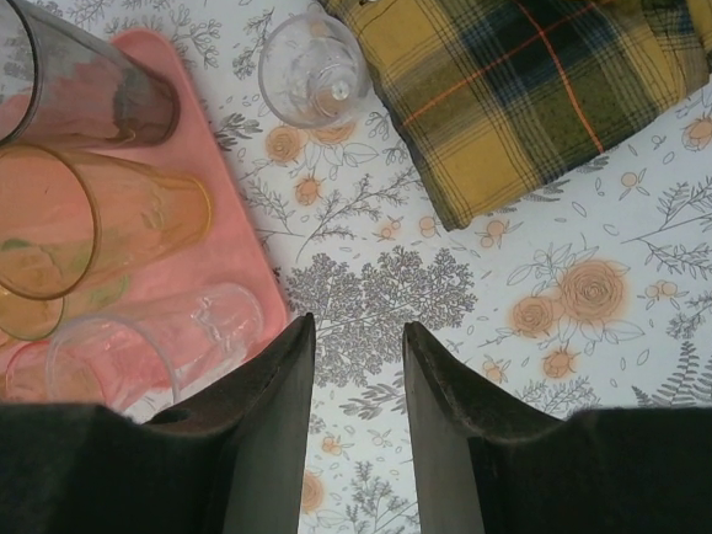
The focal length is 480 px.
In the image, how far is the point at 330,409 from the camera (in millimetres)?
389

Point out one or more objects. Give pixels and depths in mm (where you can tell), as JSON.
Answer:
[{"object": "smoky glass", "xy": [54, 74]}, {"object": "tray", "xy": [233, 238], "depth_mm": 381}, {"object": "clear glass", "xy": [154, 350]}, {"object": "amber glass", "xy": [80, 214]}]

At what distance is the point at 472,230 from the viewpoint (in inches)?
13.37

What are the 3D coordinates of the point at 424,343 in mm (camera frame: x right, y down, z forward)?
(17, 19, 119)

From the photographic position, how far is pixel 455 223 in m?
0.31

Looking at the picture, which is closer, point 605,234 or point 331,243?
point 605,234

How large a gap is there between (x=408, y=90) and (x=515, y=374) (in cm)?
21.1

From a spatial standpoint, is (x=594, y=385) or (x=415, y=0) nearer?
(x=415, y=0)

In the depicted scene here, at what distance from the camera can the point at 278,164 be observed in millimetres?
365

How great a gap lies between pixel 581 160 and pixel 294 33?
0.702 ft

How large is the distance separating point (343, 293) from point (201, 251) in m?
0.12

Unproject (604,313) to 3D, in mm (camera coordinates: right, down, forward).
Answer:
(171, 32, 328)

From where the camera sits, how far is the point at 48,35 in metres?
0.25

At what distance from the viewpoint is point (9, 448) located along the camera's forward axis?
3.4 centimetres

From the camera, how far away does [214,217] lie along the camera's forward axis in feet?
1.25

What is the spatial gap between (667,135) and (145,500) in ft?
1.16

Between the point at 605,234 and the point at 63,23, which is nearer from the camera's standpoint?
the point at 63,23

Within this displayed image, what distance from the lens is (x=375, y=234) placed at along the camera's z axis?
35.6 cm
